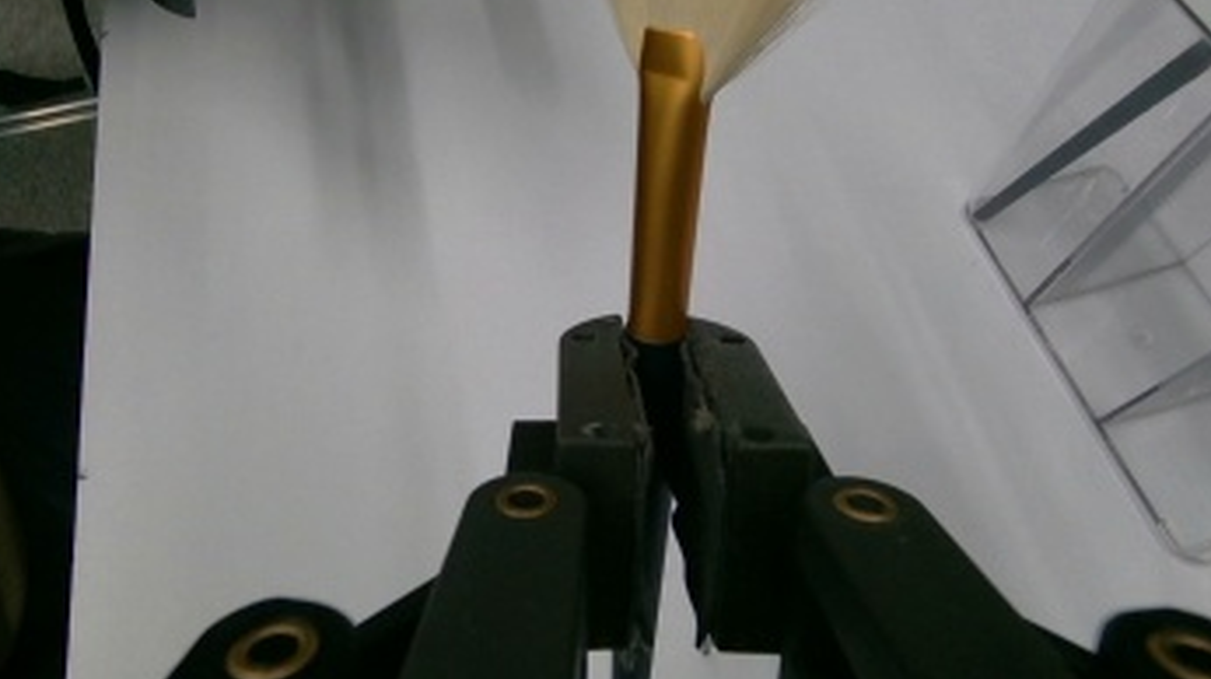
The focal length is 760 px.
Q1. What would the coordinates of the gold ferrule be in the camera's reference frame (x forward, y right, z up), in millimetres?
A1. (84, 11, 23)

